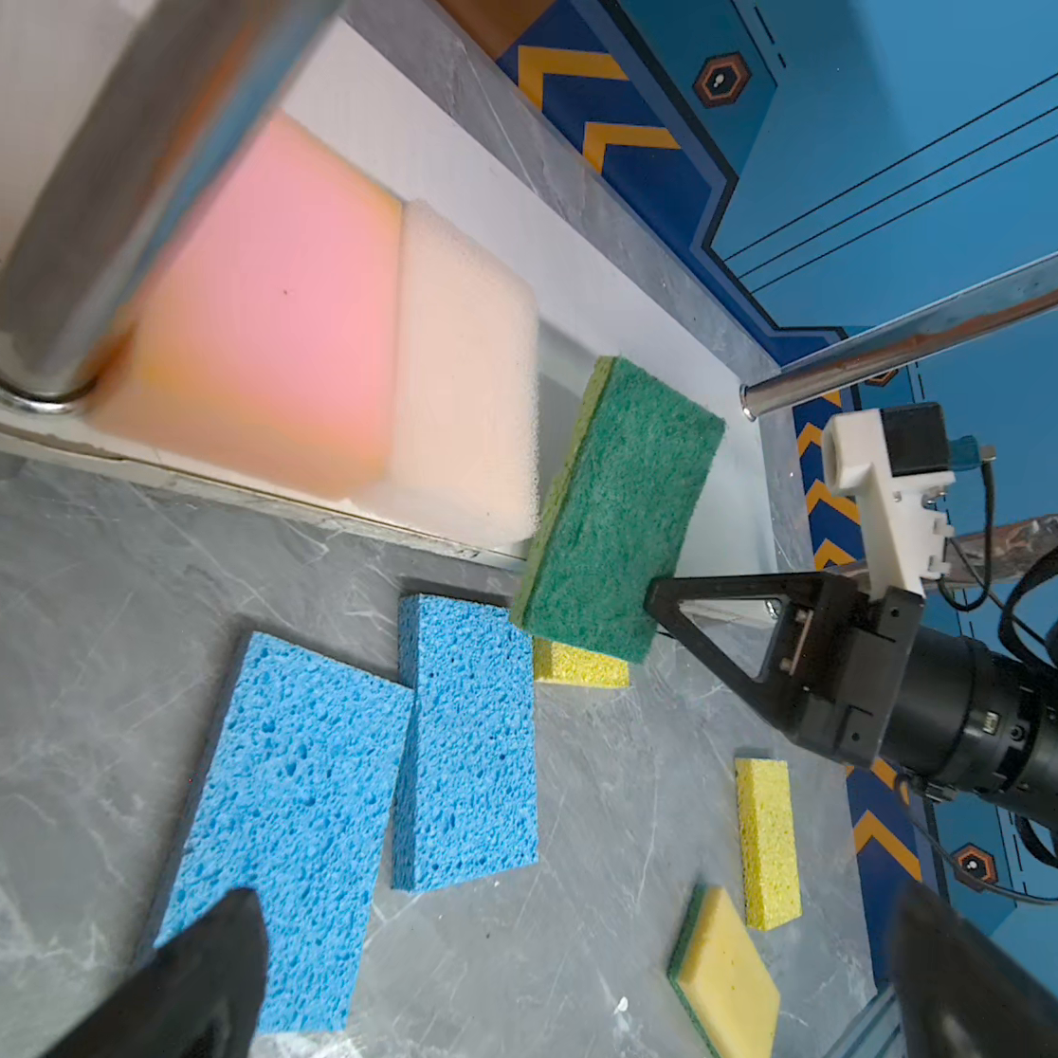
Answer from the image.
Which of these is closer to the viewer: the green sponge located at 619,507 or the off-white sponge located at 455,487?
It's the off-white sponge.
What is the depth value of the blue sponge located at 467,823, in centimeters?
That's 29 cm.
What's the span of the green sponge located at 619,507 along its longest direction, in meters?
0.11 m, roughly.
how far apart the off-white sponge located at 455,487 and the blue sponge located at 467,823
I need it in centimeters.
The distance is about 15 cm.
